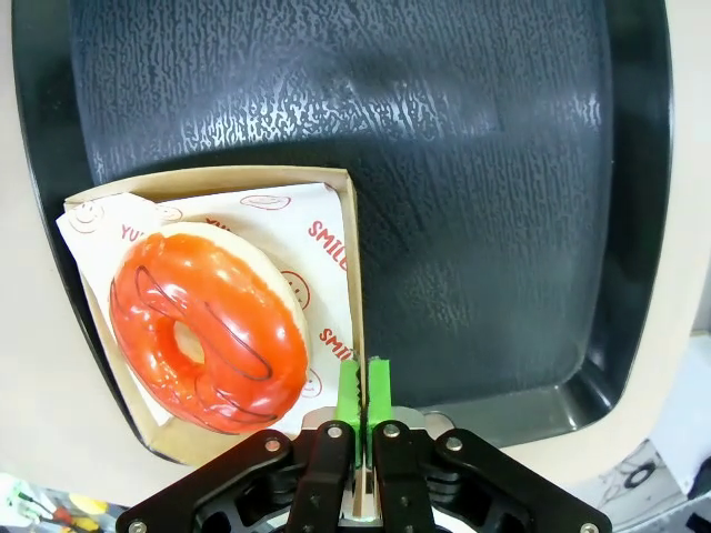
pixel (549, 89) compared to pixel (92, 372), nearer:
Pixel (549, 89).
camera depth of pixel (656, 18):
0.113 m.
distance camera to pixel (344, 403):
0.118 m.
nearer of pixel (333, 217) and pixel (457, 150):
Pixel (333, 217).
pixel (616, 456) distance from lens:
0.269 m.
